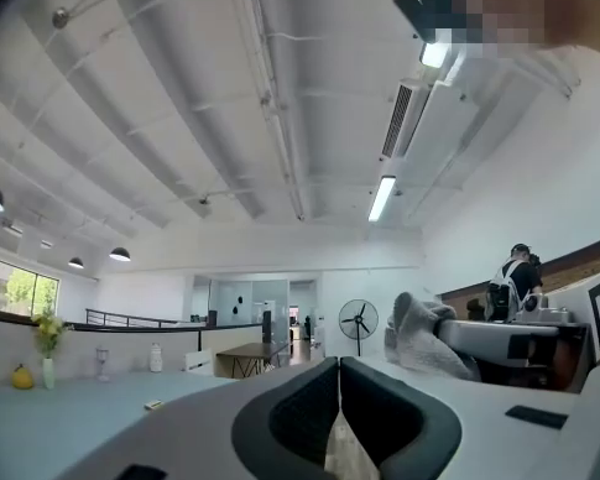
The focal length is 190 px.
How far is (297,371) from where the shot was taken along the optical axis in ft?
0.27

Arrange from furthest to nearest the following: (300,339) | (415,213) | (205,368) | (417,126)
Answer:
(300,339) → (415,213) → (417,126) → (205,368)

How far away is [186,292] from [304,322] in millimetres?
3353

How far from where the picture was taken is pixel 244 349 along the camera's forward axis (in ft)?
6.86

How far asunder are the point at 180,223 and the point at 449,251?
6.65m

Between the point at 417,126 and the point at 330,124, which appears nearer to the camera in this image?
the point at 417,126

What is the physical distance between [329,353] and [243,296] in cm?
321.7

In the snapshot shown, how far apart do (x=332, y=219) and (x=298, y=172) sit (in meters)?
1.70

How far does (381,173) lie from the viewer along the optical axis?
2.88 metres

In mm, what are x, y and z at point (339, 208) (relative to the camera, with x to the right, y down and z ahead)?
(878, -728, 4163)

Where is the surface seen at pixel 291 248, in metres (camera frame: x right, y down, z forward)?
(-0.202, 0.182, 4.331)

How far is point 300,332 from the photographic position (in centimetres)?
511.7

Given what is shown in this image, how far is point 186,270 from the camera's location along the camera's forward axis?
4544mm

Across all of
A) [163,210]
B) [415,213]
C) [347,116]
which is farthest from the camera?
[163,210]

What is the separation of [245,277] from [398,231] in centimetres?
442.1

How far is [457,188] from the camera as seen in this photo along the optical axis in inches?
102.96

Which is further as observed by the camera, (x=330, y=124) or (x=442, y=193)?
(x=442, y=193)

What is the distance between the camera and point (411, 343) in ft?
0.34

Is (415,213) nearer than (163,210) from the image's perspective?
Yes

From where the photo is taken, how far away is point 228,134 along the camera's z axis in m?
2.72

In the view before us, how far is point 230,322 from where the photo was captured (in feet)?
16.84

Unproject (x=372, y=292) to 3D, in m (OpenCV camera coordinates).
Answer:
(1.525, 1.101, 3.614)

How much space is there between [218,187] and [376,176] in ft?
9.95
